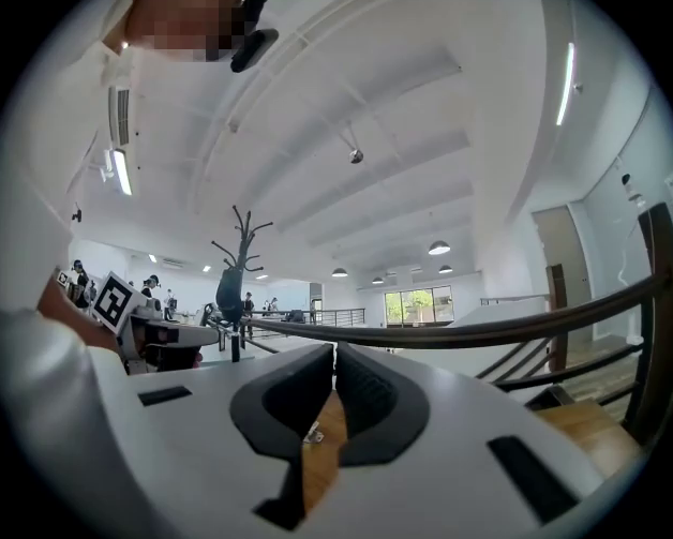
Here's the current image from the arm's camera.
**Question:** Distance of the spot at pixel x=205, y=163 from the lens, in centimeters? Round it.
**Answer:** 214

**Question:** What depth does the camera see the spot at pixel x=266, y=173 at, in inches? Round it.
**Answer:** 113

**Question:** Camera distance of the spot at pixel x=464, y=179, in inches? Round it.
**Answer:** 109

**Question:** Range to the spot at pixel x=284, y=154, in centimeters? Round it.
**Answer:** 250

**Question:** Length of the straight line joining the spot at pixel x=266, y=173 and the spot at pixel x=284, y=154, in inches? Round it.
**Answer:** 24

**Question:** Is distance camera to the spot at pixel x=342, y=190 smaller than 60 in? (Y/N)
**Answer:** N.

